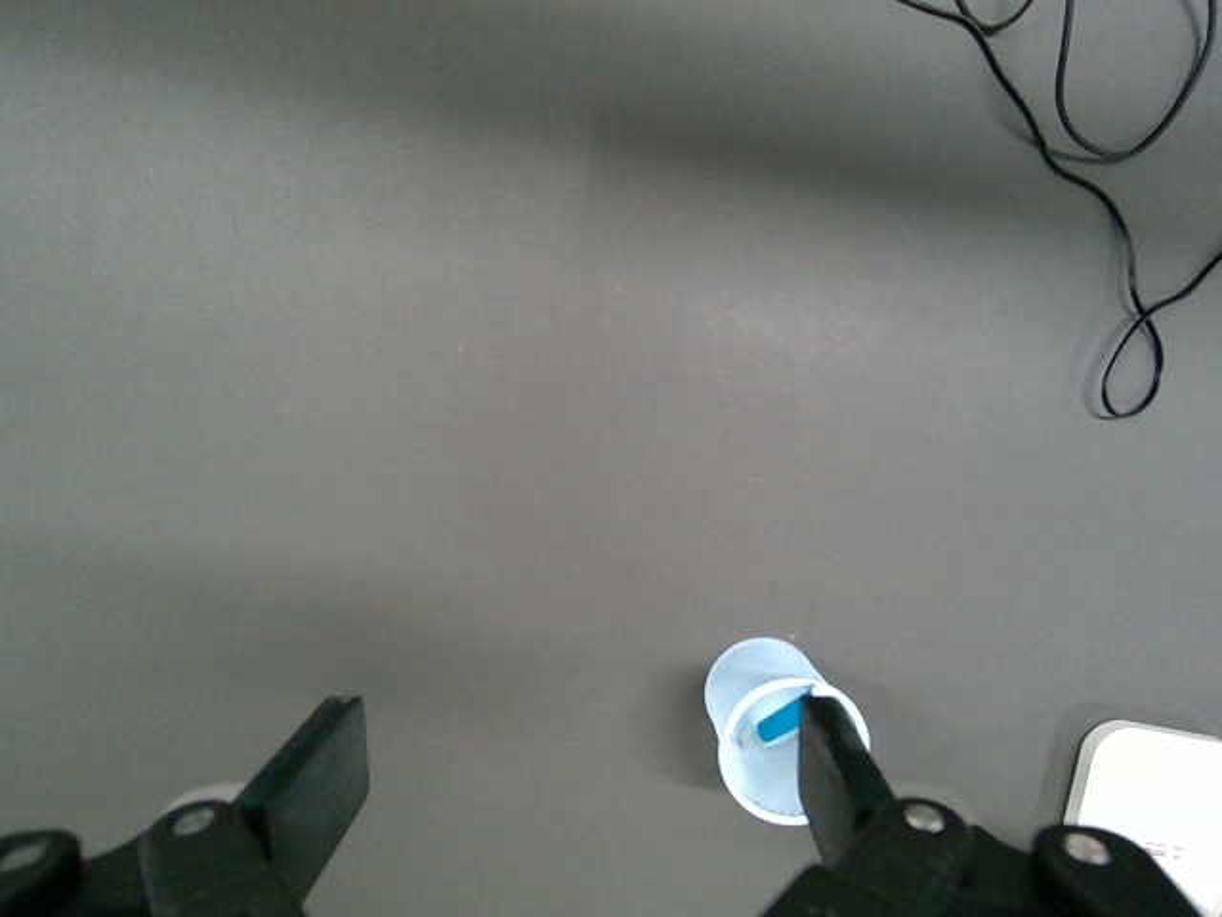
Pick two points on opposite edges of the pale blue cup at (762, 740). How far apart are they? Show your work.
Real span ≈ 8.5 cm
Edge pixels: (724, 780), (822, 679)
Apparent span = √((822 − 724)² + (780 − 679)²) = 141 px
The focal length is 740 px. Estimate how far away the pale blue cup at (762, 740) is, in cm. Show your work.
Distance = focal length × real span ÷ apparent span = 740 × 8.5 ÷ 141 = 44.6 cm
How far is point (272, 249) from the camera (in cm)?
50.2
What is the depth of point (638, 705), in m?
0.531
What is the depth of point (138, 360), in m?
0.506
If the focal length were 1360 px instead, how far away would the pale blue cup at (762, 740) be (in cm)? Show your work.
Distance = focal length × real span ÷ apparent span = 1360 × 8.5 ÷ 141 = 82.0 cm
